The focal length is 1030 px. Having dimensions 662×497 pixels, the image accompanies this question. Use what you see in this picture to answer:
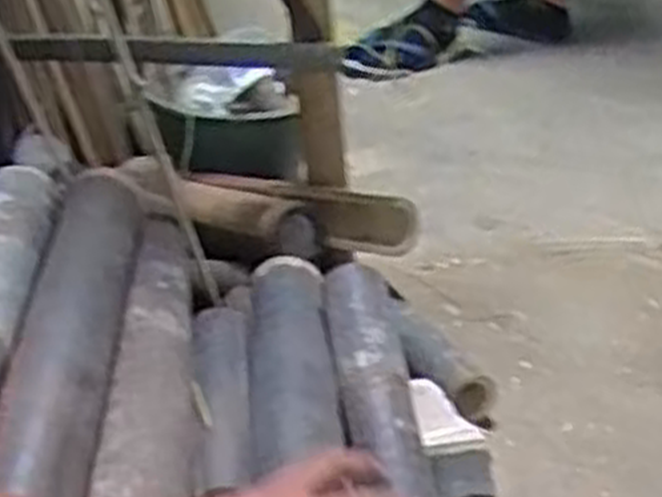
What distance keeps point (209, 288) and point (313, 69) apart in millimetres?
269

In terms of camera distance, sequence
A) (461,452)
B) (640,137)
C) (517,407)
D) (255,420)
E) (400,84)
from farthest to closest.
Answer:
(400,84) → (640,137) → (517,407) → (461,452) → (255,420)

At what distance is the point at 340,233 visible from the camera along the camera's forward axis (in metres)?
1.173

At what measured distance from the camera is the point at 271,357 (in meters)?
0.933

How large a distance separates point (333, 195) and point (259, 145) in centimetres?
25.7

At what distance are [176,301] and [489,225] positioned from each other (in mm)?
560

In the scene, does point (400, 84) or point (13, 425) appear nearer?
point (13, 425)

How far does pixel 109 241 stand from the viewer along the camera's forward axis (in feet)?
3.118

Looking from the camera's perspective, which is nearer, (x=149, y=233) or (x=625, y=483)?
(x=625, y=483)

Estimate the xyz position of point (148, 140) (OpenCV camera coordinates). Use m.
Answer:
(-0.263, -0.155, 1.535)

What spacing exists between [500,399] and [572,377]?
111mm

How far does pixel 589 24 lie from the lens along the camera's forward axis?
2013 mm

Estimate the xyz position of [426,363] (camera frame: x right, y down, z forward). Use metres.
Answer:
(0.099, 0.119, 1.065)

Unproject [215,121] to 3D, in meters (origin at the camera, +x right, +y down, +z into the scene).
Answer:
(-0.143, -0.157, 1.315)

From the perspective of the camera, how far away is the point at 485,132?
1.664 meters

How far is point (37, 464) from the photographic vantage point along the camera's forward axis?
71.9 cm

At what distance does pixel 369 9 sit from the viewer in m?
2.081

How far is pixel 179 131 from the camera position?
1.513 m

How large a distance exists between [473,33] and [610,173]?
19.23 inches

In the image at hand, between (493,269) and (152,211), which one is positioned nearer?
(152,211)

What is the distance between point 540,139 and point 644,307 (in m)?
0.450

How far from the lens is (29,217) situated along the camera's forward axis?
898 mm

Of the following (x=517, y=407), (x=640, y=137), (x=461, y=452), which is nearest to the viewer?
(x=461, y=452)
